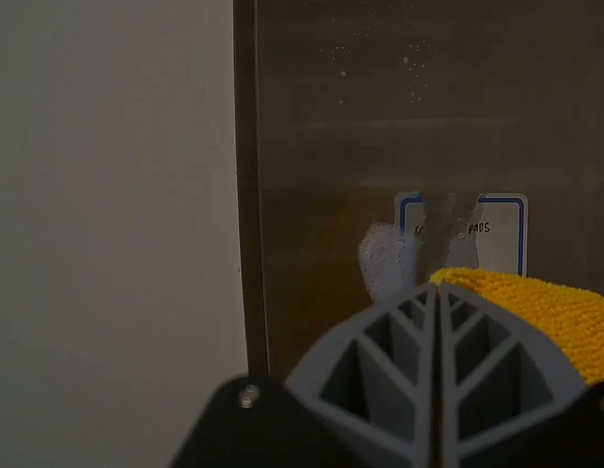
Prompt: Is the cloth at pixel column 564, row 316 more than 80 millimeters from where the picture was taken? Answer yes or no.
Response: Yes.

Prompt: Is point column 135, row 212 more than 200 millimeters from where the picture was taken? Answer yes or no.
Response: Yes.

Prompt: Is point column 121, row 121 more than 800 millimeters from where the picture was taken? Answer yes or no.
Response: No.

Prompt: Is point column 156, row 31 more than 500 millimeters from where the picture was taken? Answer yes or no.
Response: No.

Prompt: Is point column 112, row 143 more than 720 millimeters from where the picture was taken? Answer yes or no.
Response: No.

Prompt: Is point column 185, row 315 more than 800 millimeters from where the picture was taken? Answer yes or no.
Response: No.

